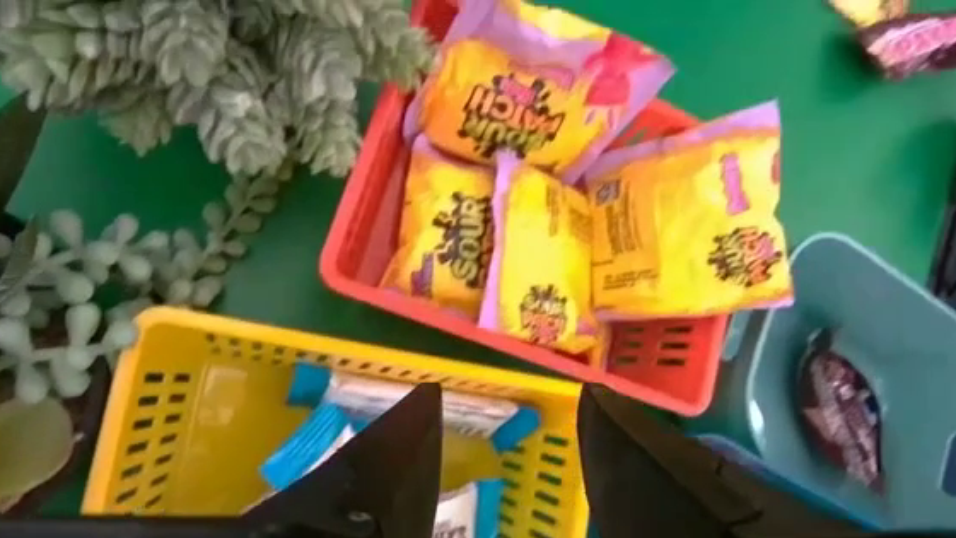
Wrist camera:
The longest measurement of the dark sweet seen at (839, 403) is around 0.074 m.
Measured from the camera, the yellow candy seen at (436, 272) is 0.218 m away.
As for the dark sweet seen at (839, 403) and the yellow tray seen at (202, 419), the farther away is the dark sweet.
